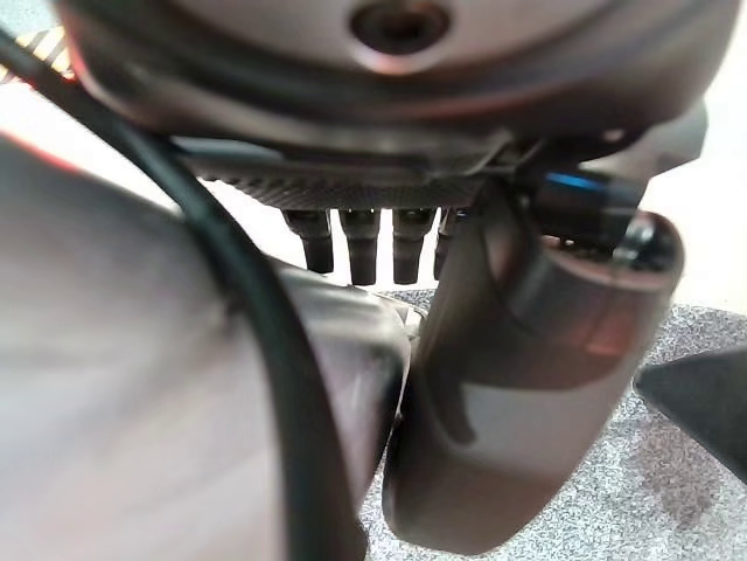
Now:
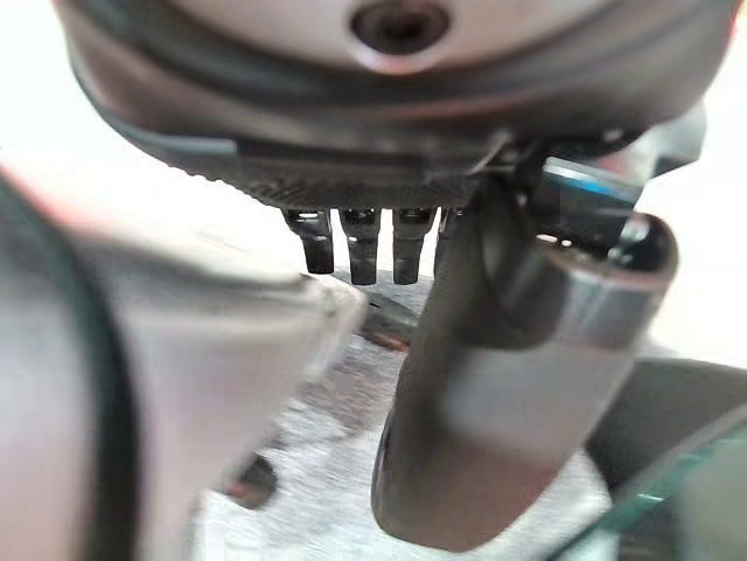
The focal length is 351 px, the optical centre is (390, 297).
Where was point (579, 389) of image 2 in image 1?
moved
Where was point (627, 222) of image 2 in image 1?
on the gripper
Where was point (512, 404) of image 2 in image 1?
moved
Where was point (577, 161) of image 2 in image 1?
moved
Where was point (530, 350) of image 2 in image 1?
moved
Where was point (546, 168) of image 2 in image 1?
moved
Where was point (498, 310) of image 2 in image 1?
on the gripper
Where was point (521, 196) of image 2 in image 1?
on the gripper
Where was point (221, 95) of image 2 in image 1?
on the gripper
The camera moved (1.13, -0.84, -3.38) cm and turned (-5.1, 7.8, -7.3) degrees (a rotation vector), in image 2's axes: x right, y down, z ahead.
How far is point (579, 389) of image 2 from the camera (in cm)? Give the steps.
Same point in image 1: it moved, so can't triangulate
Estimated depth ≈ 6.5 cm
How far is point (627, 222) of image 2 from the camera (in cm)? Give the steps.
Same point in image 1: it moves with the camera, so can't triangulate
Estimated depth ≈ 5.7 cm
